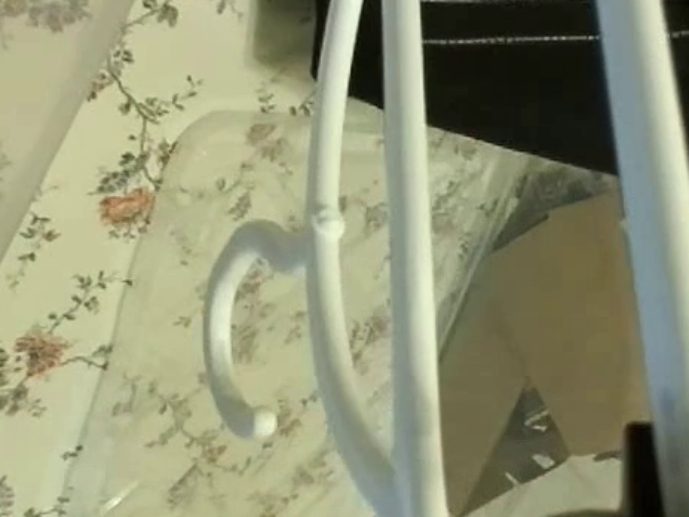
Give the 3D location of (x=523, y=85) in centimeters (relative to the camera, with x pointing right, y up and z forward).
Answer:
(11.6, 11.1, 70.5)

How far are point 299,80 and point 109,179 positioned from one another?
0.487 feet

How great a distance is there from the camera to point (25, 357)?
0.757 m

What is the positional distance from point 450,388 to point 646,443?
3.257ft

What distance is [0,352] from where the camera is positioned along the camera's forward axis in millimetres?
738

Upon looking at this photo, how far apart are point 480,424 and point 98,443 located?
0.427m

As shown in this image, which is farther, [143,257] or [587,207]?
[587,207]

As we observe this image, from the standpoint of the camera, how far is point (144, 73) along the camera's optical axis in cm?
68.0

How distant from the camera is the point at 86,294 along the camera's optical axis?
0.758 metres

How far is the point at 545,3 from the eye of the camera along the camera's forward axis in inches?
26.62

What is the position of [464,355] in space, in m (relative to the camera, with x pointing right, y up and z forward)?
(0.123, -0.100, 1.109)

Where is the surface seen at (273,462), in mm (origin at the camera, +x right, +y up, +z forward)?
(-66, -194, 1035)

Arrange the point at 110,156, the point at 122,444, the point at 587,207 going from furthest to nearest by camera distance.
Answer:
the point at 587,207, the point at 122,444, the point at 110,156

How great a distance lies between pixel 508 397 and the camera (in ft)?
3.575

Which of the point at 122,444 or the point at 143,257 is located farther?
the point at 122,444

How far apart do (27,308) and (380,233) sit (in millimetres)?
338

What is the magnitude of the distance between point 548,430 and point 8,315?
58.2 cm

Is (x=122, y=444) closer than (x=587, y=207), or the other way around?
(x=122, y=444)

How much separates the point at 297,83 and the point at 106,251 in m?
0.171

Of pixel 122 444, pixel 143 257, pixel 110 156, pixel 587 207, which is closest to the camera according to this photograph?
pixel 110 156

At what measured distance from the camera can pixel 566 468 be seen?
45.77 inches

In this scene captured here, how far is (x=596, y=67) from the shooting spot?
0.714 meters

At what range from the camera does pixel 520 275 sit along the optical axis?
1071 mm
